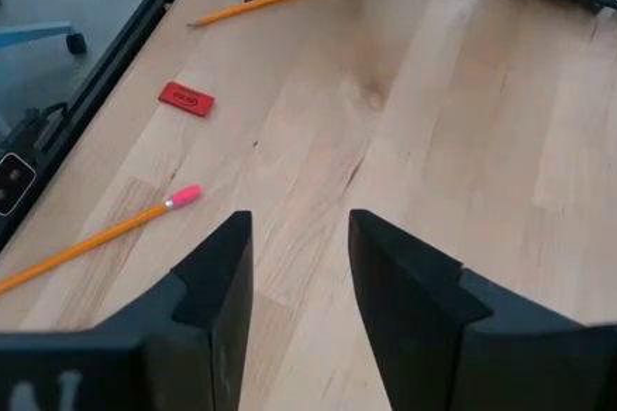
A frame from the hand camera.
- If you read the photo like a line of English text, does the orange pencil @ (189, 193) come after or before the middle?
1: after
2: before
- 2
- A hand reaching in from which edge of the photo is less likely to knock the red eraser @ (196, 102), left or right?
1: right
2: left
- 1
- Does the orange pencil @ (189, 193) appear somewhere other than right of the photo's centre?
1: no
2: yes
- 2
